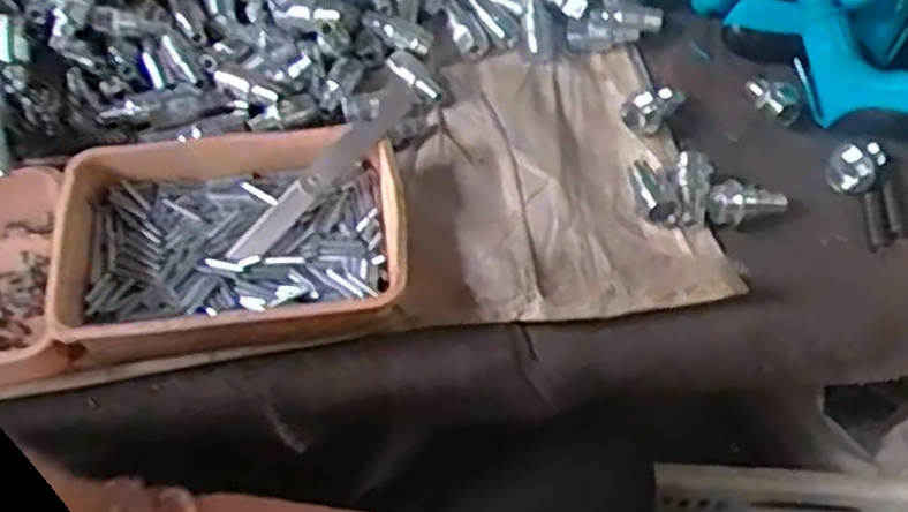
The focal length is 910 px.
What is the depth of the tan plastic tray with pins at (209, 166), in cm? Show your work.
Edge pixels: (53, 258), (406, 224)
Real size: about 21.6 cm
Apparent size = sqrt((406 - 53)^2 + (258 - 224)^2) = 355 px
Depth = focal length * real size / apparent size = 910 * 21.6 / 355 = 55.4 cm
